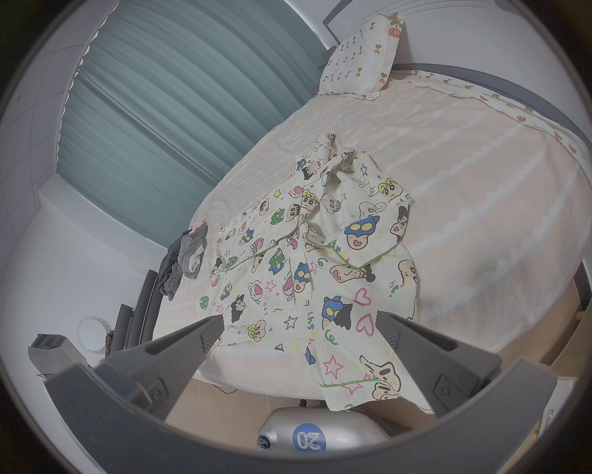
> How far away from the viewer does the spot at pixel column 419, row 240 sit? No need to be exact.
about 17 centimetres
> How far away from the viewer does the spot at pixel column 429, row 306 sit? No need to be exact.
about 13 centimetres
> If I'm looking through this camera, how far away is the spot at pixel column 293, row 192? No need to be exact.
about 40 centimetres
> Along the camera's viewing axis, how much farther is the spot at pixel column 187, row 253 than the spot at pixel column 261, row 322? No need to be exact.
about 37 centimetres
